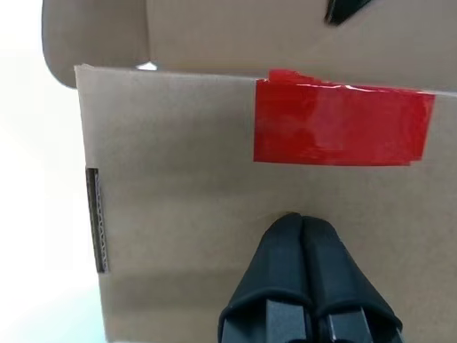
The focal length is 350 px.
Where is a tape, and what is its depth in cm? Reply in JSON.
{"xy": [342, 123], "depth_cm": 9.3}
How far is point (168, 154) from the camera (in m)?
0.10
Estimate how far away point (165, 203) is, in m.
0.10
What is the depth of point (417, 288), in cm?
10.8
